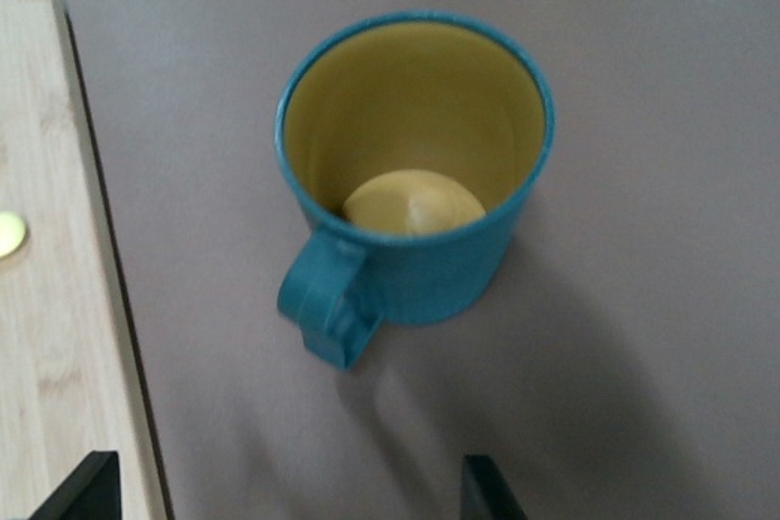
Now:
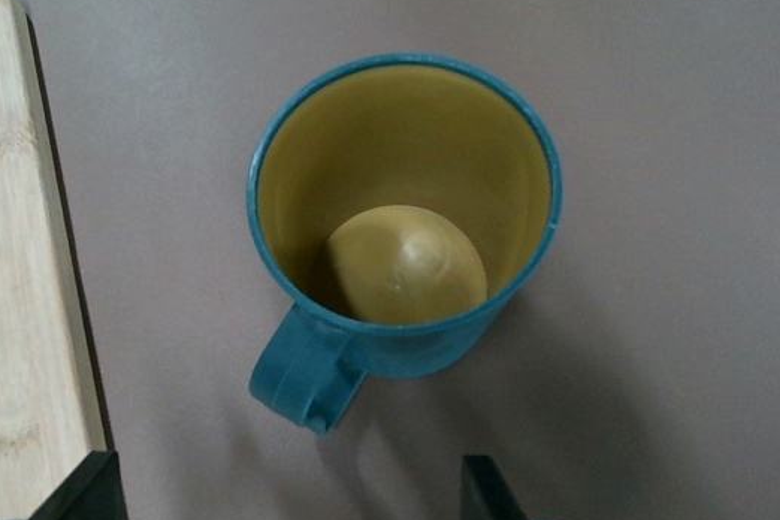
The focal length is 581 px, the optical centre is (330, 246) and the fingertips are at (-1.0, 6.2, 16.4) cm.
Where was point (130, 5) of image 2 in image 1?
[159, 0]
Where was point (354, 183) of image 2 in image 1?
[368, 146]
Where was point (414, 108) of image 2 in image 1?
[422, 65]
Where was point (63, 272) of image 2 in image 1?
[101, 235]
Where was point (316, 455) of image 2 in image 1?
[334, 397]
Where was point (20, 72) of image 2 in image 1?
[60, 58]
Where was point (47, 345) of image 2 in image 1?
[87, 298]
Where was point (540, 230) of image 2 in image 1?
[535, 154]
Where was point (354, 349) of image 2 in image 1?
[370, 280]
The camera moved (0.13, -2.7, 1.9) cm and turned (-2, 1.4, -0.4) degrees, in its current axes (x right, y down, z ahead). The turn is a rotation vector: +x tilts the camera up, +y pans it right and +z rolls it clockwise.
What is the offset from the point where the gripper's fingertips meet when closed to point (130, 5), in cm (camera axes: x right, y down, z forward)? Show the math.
Match in image 1: (159, 0)
Lens distortion: small
Corrected for the turn = (159, 0) rotated by (2, -1.4, 0.4) degrees = (142, -28)
Disparity in y = -28 - 5 = -33 px
Pixels from centre = -28 - 246 = -274 px
Depth = (focal length * move down - pixels from centre * move ahead) / disparity = (581 * (-2.7) - (-274) * 1.9) / (-33) = (-1568.7 - (-520.6)) / (-33) = -1048.1 / (-33) = 31.8 cm
Right of the camera ≈ -11.0 cm
Down from the camera ≈ -13.4 cm
Offset = (right, down, depth) - fingertips = (-11.0, -13.4, 31.8) - (-1.0, 6.2, 16.4) = (-10.0, -19.6, 15.4) cm
Would closing now pinch that exact spot? no
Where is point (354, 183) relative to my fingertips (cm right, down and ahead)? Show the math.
Match in image 1: (368, 146)
Lens distortion: small
Corrected for the turn = (368, 146) rotated by (2, -1.4, 0.4) degrees = (355, 125)
Disparity in y = 125 - 183 = -58 px
Pixels from centre = 125 - 246 = -121 px
Depth = (focal length * move down - pixels from centre * move ahead) / disparity = (581 * (-2.7) - (-121) * 1.9) / (-58) = (-1568.7 - (-229.9)) / (-58) = -1338.8 / (-58) = 23.1 cm
Right of the camera = (x - centre x) * depth / focal length = (354 - 330) * 23.1 / 581 = 1.0 cm
Down from the camera = (y - centre y) * depth / focal length = (183 - 246) * 23.1 / 581 = -2.5 cm
Offset = (right, down, depth) - fingertips = (1.0, -2.5, 23.1) - (-1.0, 6.2, 16.4) = (2.0, -8.7, 6.7) cm
Would closing now pinch that exact spot? no
